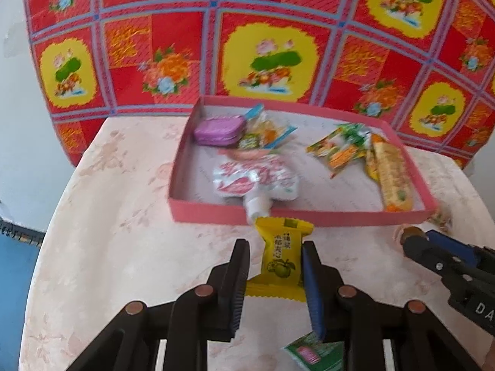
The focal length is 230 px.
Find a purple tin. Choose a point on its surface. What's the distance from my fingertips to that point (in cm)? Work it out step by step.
Where the fingertips would meet: at (272, 246), depth ≈ 13.1 cm
Purple tin: at (218, 129), depth ≈ 23.8 cm
Ahead = object depth - fingertip depth = 23.8 - 13.1 = 10.7 cm
Right of the fingertips ≈ -5.8 cm
Down from the fingertips ≈ -9.6 cm
Distance = sqrt(ahead^2 + right^2 + down^2) = sqrt(10.7^2 + (-5.8)^2 + (-9.6)^2) = 15.5 cm
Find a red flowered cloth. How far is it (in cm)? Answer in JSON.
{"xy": [282, 23], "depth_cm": 21.5}
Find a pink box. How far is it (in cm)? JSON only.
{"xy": [206, 212], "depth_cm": 18.0}
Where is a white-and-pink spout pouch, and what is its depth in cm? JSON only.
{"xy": [252, 178], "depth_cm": 18.5}
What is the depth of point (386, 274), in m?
0.193
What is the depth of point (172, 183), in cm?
18.2
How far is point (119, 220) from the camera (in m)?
0.178
